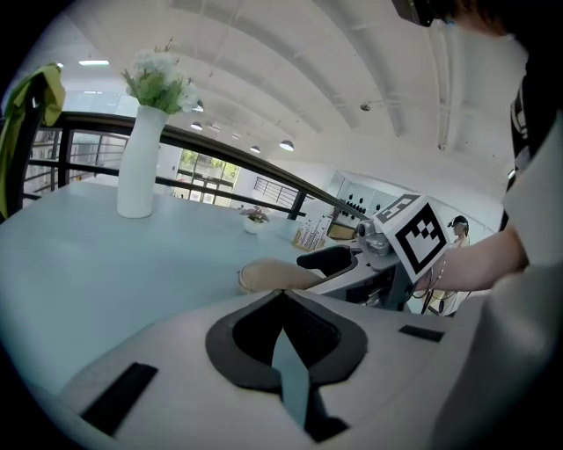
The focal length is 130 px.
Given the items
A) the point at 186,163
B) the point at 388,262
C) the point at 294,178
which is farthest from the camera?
the point at 186,163

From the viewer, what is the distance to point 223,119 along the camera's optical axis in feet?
15.24

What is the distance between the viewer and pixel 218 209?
479 millimetres

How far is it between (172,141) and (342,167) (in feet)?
15.34

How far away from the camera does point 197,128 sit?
4.46m

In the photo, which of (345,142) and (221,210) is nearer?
(221,210)

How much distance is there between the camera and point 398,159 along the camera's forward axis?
278.3 cm

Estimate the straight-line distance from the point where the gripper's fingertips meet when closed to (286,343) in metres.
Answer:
0.10

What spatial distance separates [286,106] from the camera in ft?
11.67

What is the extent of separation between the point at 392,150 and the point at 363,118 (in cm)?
125.5

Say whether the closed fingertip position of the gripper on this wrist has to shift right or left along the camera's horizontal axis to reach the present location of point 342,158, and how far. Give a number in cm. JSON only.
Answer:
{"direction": "right", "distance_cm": 202.5}

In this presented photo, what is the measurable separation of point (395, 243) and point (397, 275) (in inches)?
1.42

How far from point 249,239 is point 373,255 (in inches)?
11.97

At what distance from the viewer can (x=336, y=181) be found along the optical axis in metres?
5.36

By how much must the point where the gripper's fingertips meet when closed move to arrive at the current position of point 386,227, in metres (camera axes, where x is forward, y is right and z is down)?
(0.002, 0.095, -0.050)

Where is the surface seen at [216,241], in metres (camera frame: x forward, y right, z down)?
(0.286, -0.153, 0.040)

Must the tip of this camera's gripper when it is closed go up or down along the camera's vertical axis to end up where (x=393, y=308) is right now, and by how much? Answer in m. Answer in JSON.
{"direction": "down", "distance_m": 0.046}

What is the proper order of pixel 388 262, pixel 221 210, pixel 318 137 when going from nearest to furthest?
pixel 388 262
pixel 221 210
pixel 318 137

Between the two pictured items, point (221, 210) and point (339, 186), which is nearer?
point (221, 210)

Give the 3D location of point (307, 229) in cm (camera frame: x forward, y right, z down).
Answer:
(44.8, 8.3, 1.9)

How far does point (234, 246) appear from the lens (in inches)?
11.78

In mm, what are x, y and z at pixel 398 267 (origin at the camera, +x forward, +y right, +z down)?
(102, 113, 43)

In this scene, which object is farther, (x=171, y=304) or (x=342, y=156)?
(x=342, y=156)

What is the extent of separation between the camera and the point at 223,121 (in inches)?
186.06

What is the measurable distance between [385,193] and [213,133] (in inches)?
307.92

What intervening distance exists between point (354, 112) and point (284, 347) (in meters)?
4.78

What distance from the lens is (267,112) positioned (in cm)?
407.8
